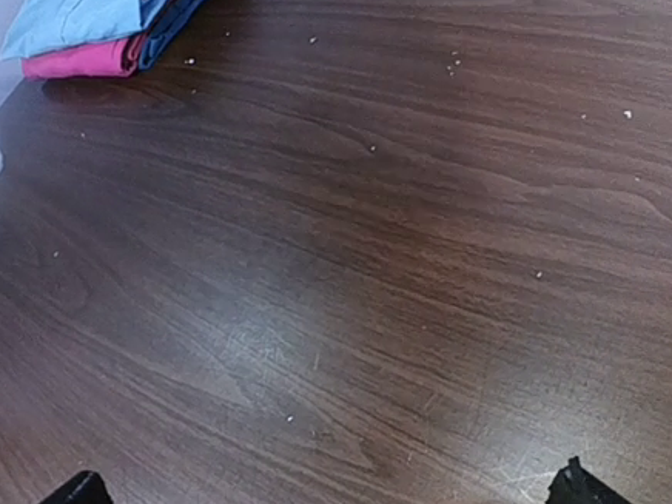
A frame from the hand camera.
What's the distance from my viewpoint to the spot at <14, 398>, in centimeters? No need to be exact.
Its depth is about 36 centimeters.
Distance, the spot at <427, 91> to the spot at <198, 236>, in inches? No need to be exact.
It's about 8 inches.
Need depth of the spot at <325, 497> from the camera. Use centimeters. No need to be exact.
It's about 26 centimeters away.
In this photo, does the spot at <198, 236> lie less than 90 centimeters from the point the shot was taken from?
Yes
